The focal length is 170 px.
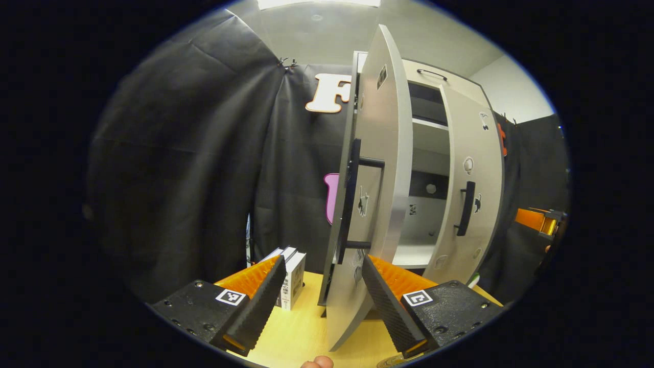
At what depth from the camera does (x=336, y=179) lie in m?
0.702

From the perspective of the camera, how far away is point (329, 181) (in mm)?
716

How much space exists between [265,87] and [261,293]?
2.724 ft

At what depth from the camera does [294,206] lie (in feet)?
2.474

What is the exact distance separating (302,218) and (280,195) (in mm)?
162

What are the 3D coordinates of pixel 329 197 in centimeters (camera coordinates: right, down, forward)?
(1.3, 5.7, 72.0)

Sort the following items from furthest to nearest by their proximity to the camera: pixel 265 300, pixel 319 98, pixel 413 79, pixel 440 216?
pixel 319 98 > pixel 440 216 > pixel 413 79 > pixel 265 300

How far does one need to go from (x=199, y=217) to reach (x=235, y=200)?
185 millimetres

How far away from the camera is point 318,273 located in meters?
0.750

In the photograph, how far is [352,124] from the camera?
36.1 cm

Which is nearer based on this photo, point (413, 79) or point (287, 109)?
point (413, 79)

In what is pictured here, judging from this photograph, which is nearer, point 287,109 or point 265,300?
point 265,300

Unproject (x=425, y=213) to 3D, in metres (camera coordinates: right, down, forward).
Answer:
(0.414, 0.130, 0.582)

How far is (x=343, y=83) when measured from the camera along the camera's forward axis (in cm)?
68.9

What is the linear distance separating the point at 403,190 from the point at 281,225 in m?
0.726

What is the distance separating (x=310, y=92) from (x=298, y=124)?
22.5cm

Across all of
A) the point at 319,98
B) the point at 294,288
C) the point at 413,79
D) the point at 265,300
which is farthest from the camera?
the point at 319,98

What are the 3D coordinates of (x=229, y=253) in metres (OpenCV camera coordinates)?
(-0.371, 0.293, 0.495)

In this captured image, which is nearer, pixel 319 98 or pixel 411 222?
pixel 411 222

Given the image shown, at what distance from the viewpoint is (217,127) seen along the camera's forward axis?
1.291 ft

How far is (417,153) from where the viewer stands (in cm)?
59.4

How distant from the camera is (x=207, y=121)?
349mm

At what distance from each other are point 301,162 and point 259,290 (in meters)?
0.700
